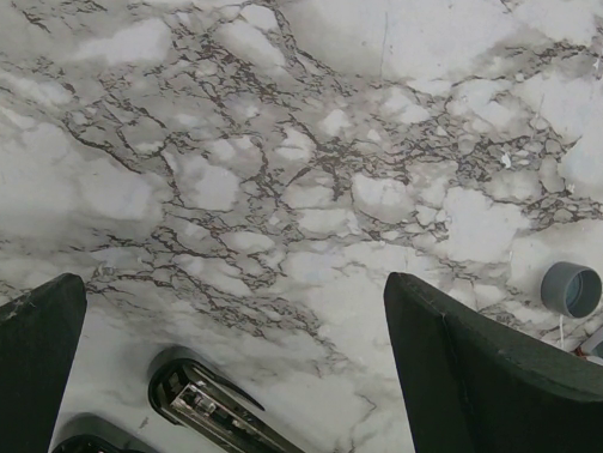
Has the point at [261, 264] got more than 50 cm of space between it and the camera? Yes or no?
No.
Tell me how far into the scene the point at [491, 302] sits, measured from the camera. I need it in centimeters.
It's about 31.9 cm away.
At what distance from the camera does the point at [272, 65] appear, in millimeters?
Estimated at 242 mm.
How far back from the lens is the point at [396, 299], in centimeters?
I'd say 14.3 cm.
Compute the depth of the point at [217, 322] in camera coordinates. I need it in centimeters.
About 25.1 cm from the camera.
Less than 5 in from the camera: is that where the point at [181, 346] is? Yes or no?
No.
